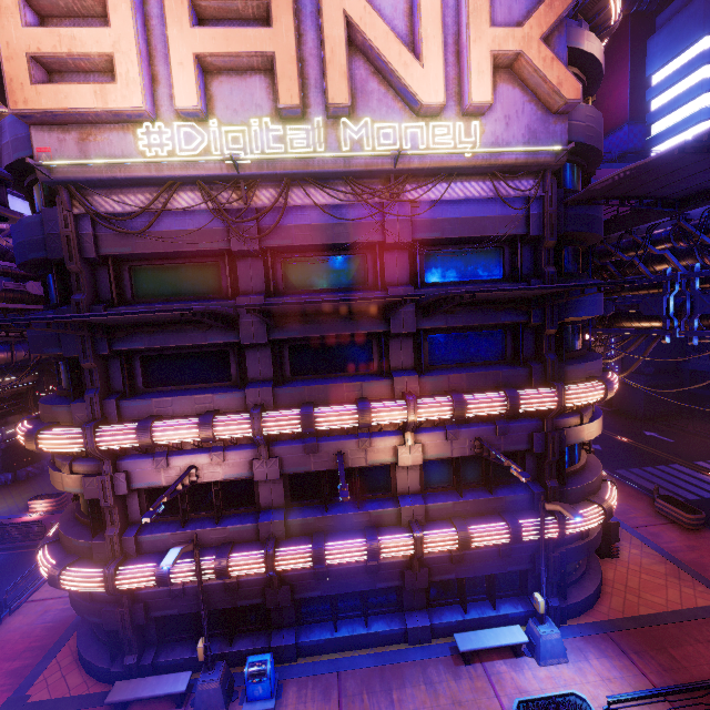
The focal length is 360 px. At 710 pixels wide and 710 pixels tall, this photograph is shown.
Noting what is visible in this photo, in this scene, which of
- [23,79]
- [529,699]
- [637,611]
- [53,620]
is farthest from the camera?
[53,620]

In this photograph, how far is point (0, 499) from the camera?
1094 inches

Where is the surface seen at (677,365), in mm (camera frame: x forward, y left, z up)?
(37031, -33617, -1099)

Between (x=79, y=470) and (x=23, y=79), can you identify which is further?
(x=79, y=470)

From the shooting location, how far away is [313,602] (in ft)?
44.7

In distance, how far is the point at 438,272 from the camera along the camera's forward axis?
505 inches

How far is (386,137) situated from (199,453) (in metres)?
11.7

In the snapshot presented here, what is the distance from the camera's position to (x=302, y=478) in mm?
13125

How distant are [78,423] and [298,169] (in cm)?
1055

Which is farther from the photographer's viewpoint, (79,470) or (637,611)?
(637,611)

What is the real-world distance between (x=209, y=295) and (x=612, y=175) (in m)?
12.5

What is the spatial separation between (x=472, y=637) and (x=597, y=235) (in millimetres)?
15346

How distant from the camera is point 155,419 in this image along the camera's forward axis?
37.1 ft

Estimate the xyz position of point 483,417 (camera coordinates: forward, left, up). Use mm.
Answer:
(12883, -4650, -2275)

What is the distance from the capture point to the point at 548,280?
39.9 feet

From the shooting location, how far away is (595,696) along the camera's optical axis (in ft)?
36.5

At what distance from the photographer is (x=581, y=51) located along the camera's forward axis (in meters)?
12.1

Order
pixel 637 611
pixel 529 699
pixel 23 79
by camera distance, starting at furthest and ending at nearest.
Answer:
pixel 637 611
pixel 529 699
pixel 23 79

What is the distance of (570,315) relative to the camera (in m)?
12.7

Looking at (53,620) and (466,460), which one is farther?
(53,620)

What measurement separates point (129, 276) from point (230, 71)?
273 inches

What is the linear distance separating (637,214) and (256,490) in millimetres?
18033

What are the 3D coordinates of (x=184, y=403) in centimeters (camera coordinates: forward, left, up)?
(1180, 566, -160)
